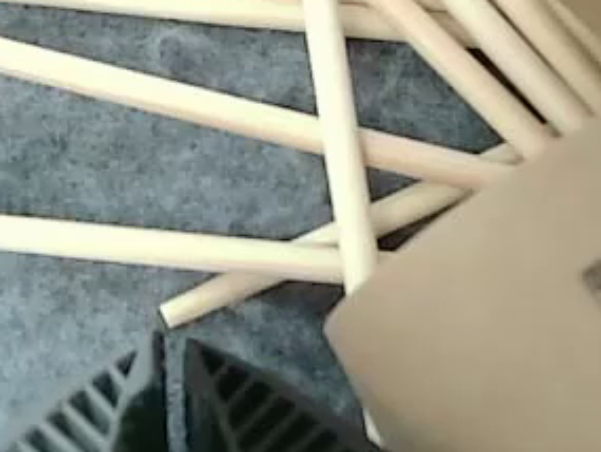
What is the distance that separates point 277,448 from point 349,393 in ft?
0.155

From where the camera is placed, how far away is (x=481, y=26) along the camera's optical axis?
0.155 meters

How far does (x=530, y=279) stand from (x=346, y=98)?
0.190 ft

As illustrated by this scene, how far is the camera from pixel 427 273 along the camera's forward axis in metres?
0.108

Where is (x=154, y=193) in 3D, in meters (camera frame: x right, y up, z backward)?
(-0.025, 0.006, -0.160)

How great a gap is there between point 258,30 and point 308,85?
0.014 m

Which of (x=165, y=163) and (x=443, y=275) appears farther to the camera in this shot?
(x=165, y=163)

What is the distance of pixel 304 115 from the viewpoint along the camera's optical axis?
0.159 m

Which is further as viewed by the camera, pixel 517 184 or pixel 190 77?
pixel 190 77

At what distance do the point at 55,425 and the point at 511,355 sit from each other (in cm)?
5.2

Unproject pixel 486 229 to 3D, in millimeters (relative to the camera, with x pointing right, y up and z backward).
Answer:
(21, 0, -107)

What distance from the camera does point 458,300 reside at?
0.106 meters

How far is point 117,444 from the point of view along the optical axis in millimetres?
105

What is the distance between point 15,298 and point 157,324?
0.080 feet

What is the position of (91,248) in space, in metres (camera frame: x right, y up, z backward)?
(-0.034, -0.004, -0.154)

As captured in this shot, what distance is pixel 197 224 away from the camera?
159 millimetres

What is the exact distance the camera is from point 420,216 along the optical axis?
0.157 meters

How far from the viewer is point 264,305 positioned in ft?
0.510

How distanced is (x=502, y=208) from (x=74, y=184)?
81 mm

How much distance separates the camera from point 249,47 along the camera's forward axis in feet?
0.546
